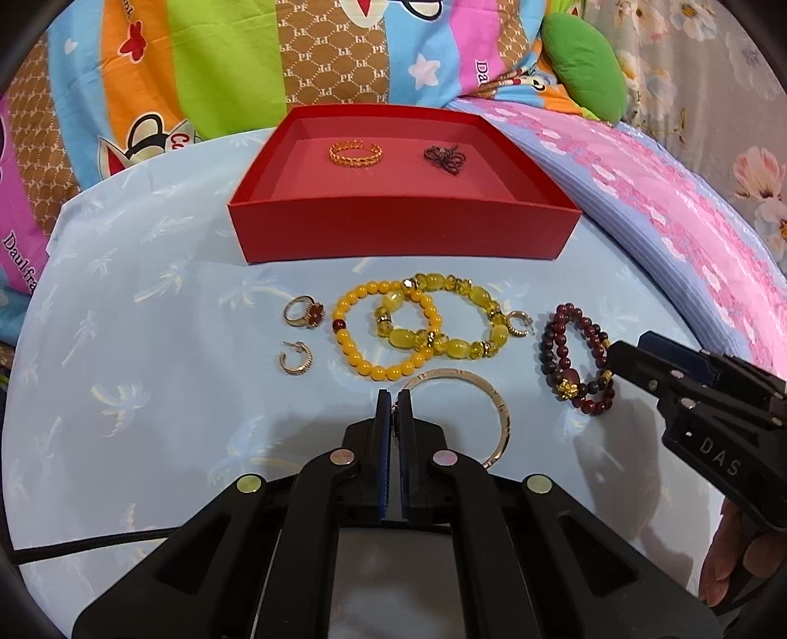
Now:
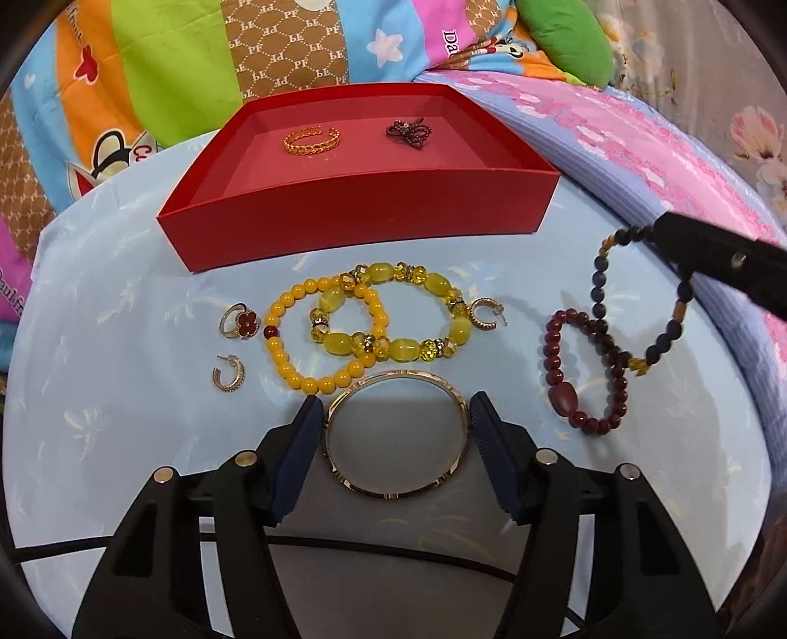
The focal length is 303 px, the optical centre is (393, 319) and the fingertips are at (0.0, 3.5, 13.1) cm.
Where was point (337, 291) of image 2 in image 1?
[399, 294]
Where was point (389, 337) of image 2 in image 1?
[448, 336]
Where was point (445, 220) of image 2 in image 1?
[485, 243]
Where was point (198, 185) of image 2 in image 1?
[257, 181]
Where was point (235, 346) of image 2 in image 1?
[301, 334]
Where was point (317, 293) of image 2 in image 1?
[377, 294]
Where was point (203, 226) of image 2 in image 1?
[265, 221]
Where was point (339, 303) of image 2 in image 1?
[399, 304]
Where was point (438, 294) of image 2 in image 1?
[480, 304]
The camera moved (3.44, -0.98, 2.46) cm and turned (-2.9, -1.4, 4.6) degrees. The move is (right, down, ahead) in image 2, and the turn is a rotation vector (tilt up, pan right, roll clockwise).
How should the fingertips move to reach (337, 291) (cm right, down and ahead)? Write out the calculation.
Match in image 1: (399, 294)
Lens distortion: small
With the camera's turn undone = (399, 294) rotated by (2.9, 1.4, -4.6) degrees = (404, 278)
Parallax in x = 404 - 337 = 67 px
Pixels from centre = 404 - 393 = 11 px
Depth = (focal length · move right - pixels from centre · move ahead) / parallax = (303 · 3.44 - 11 · 2.46) / 67 = (1042.32 - 27.06) / 67 = 1015.26 / 67 = 15.2 cm
Right of the camera = (x - centre x) · depth / focal length = (337 - 393) · 15.2 / 303 = -2.8 cm
Down from the camera = (y - centre y) · depth / focal length = (291 - 319) · 15.2 / 303 = -1.4 cm
Offset = (right, down, depth) - fingertips = (-2.8, -1.4, 15.2) - (0.0, 3.5, 13.1) = (-2.8, -4.9, 2.1) cm
Would closing now pinch that exact spot? no
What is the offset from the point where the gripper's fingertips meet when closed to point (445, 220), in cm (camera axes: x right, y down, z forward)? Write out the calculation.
Match in image 1: (485, 243)
Lens distortion: too large to triangulate
Depth by eye ≈ 17.3 cm
Right of the camera ≈ 3.1 cm
Down from the camera ≈ -5.9 cm
Offset = (right, down, depth) - fingertips = (3.1, -5.9, 17.3) - (0.0, 3.5, 13.1) = (3.1, -9.4, 4.2) cm
Would closing now pinch that exact spot? no
